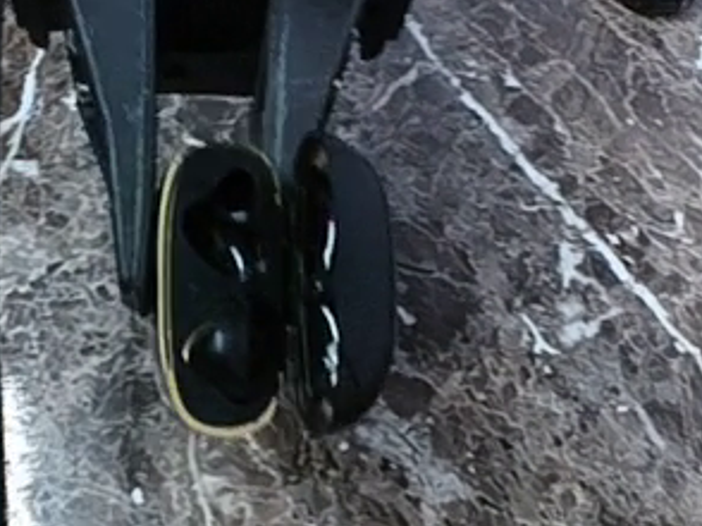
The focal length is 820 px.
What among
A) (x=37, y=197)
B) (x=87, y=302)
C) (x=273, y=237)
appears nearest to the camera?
(x=273, y=237)

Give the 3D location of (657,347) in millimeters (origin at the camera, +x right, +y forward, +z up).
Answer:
(107, 272, -28)

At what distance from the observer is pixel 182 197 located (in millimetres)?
142

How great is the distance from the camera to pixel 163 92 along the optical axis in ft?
0.715

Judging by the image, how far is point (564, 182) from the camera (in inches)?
12.33

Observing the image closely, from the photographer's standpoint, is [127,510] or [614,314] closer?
[127,510]

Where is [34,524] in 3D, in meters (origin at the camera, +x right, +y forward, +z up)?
(-0.092, 0.220, -0.078)

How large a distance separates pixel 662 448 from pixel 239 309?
17.1cm

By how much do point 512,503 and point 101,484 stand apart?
123 mm

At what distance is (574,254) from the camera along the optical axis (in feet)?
0.960

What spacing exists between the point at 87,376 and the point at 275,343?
13.1cm

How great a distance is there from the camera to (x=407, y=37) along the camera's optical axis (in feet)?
1.179

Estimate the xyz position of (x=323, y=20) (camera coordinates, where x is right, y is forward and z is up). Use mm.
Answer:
(-5, 165, 50)

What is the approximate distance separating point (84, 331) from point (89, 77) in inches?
4.96

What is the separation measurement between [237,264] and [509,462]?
0.450 ft

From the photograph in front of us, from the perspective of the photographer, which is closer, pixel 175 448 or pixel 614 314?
pixel 175 448

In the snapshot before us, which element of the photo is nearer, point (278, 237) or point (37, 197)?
point (278, 237)

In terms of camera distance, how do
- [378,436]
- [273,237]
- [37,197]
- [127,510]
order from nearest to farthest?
1. [273,237]
2. [127,510]
3. [378,436]
4. [37,197]

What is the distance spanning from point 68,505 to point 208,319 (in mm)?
121

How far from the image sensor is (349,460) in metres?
0.241

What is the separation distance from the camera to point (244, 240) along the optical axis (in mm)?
143

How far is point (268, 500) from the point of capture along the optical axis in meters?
0.232

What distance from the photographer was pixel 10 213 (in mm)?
288
